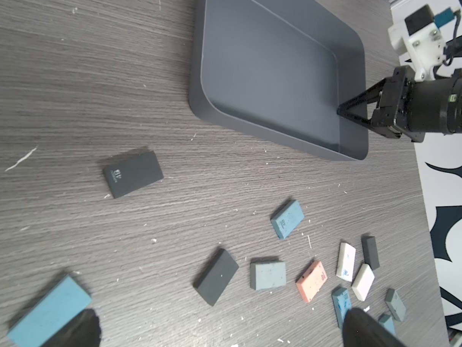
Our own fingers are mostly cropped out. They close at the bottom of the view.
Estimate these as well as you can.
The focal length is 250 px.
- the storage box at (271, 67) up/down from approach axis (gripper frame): Up by 6 cm
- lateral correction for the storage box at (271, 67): Right
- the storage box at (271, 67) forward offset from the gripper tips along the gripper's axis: 30 cm
